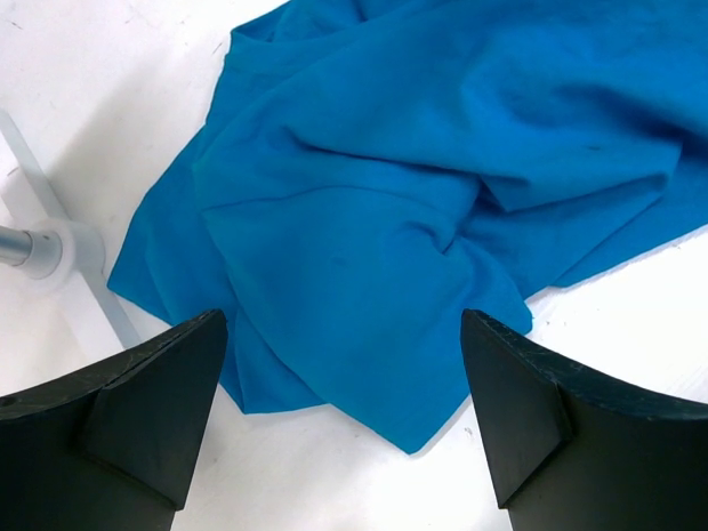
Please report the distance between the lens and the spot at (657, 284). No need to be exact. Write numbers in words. Two hundred twenty millimetres.
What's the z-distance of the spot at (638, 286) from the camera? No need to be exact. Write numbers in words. Two hundred twenty-two millimetres.
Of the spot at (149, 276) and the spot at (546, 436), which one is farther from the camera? The spot at (149, 276).
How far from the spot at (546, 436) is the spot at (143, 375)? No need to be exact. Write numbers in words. Eighty-two millimetres.
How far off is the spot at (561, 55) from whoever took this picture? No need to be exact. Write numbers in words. Two hundred eighteen millimetres.
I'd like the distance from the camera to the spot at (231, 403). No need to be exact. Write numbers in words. Two hundred eighty-four millimetres.
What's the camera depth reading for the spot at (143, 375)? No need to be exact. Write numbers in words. Ninety-four millimetres.
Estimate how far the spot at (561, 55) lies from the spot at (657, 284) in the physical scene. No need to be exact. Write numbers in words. One hundred twenty-three millimetres.
